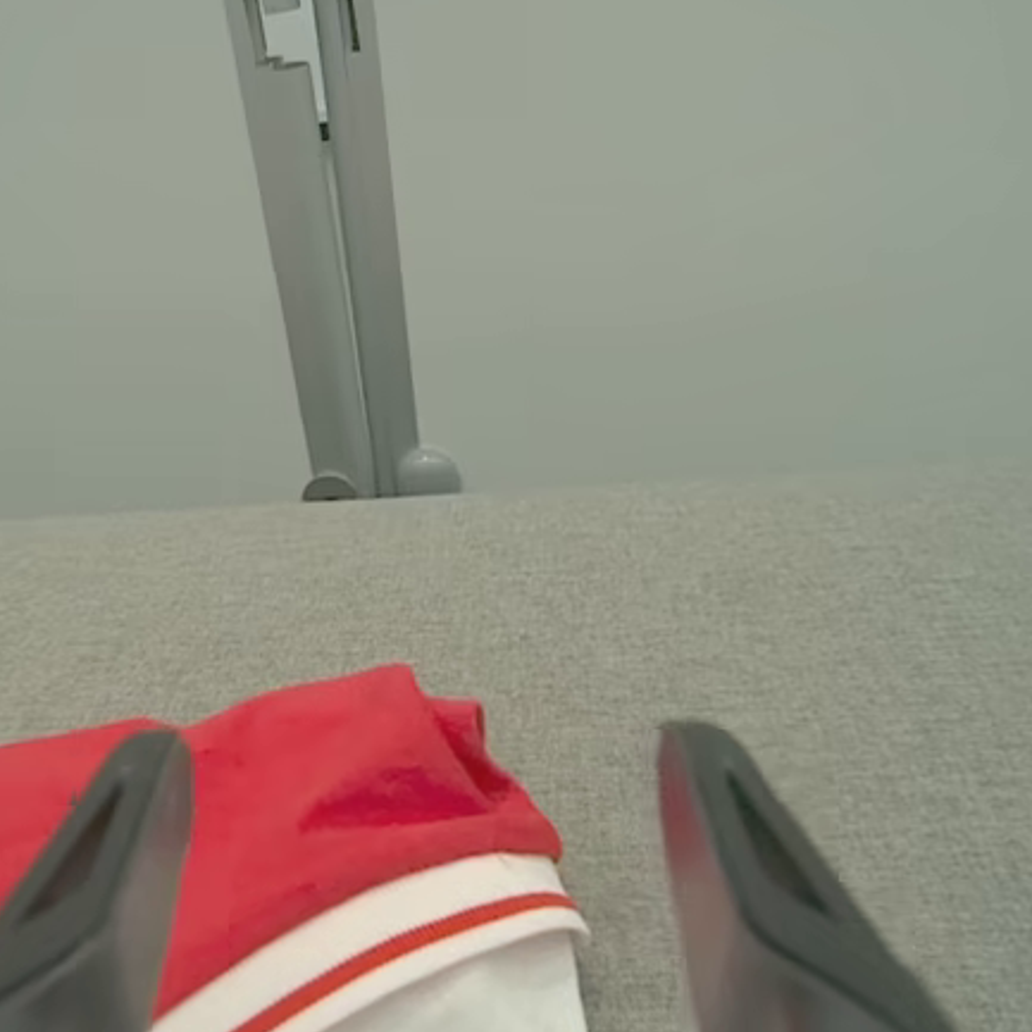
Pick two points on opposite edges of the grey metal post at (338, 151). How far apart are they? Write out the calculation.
Actual size: about 7.3 cm
Endpoints: (252, 165), (386, 144)
Size in the image = sqrt((386 - 252)^2 + (165 - 144)^2) = 136 px
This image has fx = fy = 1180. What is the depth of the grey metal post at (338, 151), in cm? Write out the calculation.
Distance = focal length * actual size / size in the image = 1180 * 7.3 / 136 = 63.3 cm
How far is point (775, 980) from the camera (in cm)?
8.1
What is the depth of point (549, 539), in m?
0.38
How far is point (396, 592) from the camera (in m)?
0.35
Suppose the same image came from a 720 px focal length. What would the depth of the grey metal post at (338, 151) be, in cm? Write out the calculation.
Distance = focal length * actual size / size in the image = 720 * 7.3 / 136 = 38.6 cm
